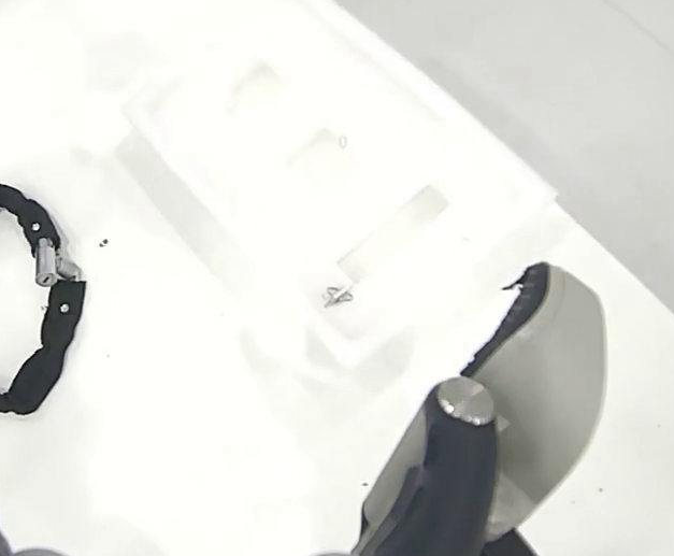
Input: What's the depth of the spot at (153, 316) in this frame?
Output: Looks like 17.1 in.
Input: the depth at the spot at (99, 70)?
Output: Around 18.5 in.
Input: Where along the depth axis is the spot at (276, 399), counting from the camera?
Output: About 16.8 in.
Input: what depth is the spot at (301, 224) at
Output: Around 16.3 in.
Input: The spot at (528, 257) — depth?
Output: Looks like 17.6 in.
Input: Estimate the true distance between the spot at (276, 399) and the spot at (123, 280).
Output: ~6.8 in
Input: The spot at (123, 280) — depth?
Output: I'd estimate 17.3 in.
